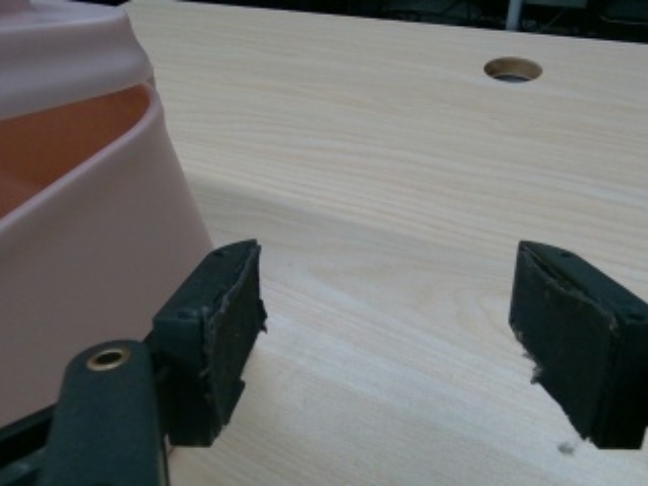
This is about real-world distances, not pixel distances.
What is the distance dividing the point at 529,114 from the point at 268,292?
0.805 ft

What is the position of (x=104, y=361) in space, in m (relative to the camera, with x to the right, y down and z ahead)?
(-0.033, 0.018, 0.068)

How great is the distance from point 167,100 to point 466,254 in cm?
31.0

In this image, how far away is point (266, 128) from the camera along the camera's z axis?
357 millimetres

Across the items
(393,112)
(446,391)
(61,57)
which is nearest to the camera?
(61,57)

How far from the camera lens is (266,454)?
183 millimetres

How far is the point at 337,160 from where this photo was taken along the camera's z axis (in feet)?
1.039

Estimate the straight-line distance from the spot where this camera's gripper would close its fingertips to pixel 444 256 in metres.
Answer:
0.142

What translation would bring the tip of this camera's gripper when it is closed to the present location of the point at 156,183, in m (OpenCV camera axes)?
(-0.064, -0.024, 0.020)

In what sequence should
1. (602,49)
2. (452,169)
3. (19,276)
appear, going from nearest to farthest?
(19,276)
(452,169)
(602,49)

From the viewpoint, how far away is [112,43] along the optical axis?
0.134 metres

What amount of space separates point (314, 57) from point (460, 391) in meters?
0.363

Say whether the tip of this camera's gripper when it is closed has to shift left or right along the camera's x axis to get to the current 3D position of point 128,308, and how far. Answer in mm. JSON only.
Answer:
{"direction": "left", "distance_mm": 66}

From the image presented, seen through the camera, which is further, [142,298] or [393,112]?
[393,112]

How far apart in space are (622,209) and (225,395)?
266 millimetres

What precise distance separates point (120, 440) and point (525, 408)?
0.175m

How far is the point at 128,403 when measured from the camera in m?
0.058

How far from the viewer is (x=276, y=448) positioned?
18.4 cm

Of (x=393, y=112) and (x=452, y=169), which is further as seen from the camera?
(x=393, y=112)

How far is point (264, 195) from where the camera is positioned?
299 millimetres

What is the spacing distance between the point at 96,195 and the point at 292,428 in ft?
0.412

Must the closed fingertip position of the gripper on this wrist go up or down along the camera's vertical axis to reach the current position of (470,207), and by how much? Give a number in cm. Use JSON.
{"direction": "up", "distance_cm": 2.8}

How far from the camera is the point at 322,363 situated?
0.208 m

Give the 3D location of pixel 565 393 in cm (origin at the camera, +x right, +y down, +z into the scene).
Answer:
(4.4, 2.7, 7.7)

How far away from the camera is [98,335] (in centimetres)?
10.9

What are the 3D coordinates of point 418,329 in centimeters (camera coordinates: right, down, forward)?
(4.7, 4.2, 21.4)

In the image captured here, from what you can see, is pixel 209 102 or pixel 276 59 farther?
pixel 276 59
